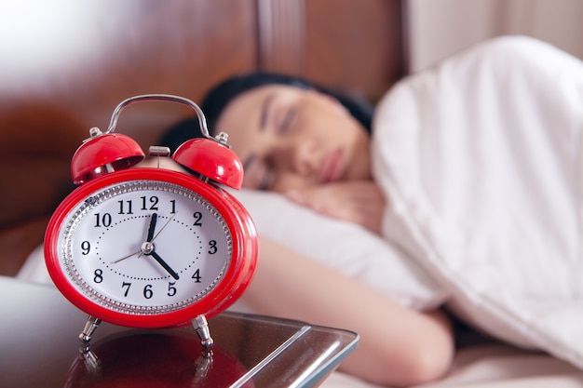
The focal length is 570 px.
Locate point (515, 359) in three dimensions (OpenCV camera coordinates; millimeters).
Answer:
(317, 235, 812)

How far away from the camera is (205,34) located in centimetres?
140

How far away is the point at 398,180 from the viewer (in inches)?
40.1

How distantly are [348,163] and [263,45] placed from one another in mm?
580

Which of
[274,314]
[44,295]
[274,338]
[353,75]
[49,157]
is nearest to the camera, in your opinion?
[274,338]

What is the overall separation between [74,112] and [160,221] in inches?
25.9

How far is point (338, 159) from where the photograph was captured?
1.20 m

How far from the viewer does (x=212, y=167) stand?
46cm

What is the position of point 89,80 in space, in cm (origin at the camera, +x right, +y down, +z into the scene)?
(-38, -21, 107)

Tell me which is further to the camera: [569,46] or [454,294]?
[569,46]

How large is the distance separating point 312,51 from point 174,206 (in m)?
1.53

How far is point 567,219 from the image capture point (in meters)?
0.93

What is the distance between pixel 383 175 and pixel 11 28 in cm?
66

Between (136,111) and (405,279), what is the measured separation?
0.65 m

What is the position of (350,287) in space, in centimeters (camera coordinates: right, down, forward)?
(8, 13, 82)

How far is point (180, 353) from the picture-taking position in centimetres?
44

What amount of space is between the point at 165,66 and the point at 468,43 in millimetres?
1931

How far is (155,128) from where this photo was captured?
1237 millimetres

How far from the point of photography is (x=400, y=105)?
3.78 feet

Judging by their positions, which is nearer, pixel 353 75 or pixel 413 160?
pixel 413 160

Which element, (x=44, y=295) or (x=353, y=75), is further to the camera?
(x=353, y=75)

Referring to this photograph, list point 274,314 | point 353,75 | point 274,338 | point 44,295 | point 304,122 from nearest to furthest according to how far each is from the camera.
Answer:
point 274,338
point 44,295
point 274,314
point 304,122
point 353,75

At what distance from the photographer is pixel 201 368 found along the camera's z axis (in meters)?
0.41
